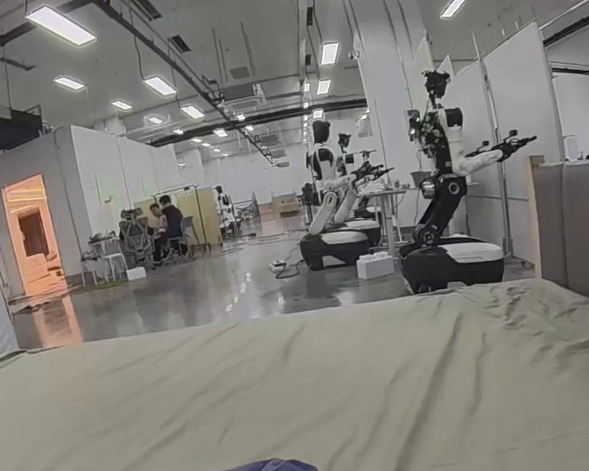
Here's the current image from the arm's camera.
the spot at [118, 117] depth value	809.3 cm
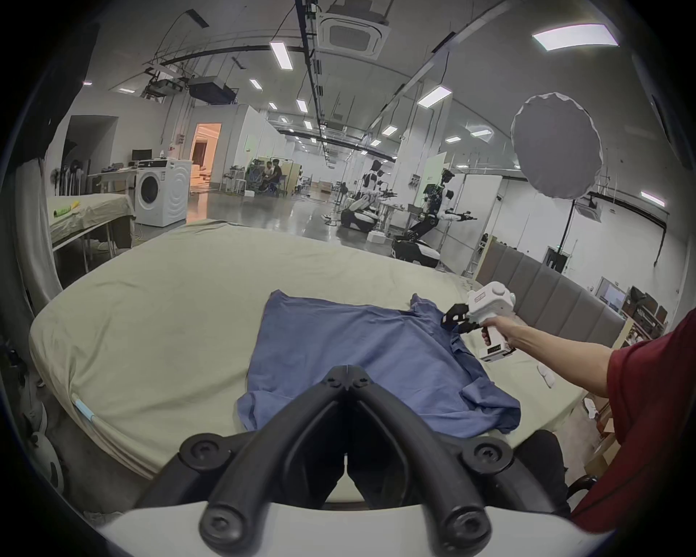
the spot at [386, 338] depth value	50.4 cm
